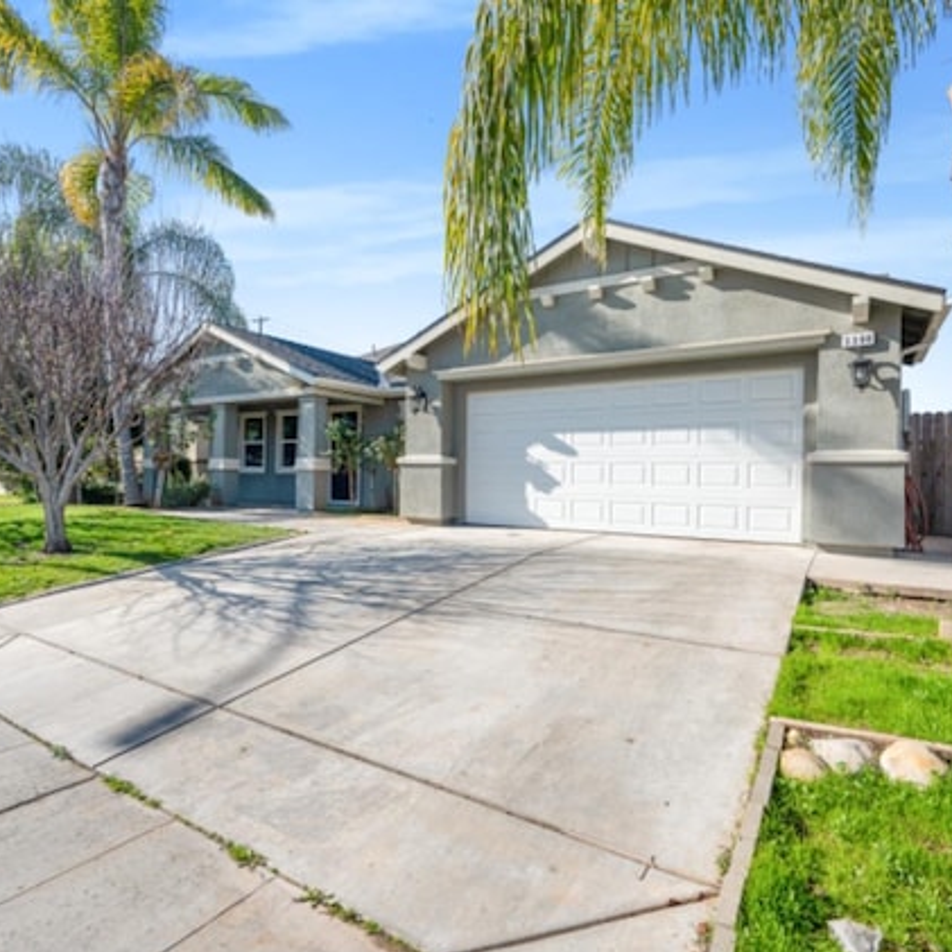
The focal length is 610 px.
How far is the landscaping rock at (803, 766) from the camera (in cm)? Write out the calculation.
Edge pixels: (778, 769), (828, 769)
Physical size ≈ 23.6 cm
Size in the image = 828 - 778 = 50 px
Distance = focal length × physical size / size in the image = 610 × 23.6 / 50 = 287.9 cm
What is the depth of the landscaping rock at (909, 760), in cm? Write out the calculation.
Edge pixels: (878, 764), (947, 764)
Physical size ≈ 32.7 cm
Size in the image = 947 - 878 = 69 px
Distance = focal length × physical size / size in the image = 610 × 32.7 / 69 = 289.1 cm
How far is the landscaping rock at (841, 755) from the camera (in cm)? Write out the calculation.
Edge pixels: (811, 750), (874, 754)
Physical size ≈ 30.8 cm
Size in the image = √((874 - 811)² + (754 - 750)²) = 63 px
Distance = focal length × physical size / size in the image = 610 × 30.8 / 63 = 298.2 cm
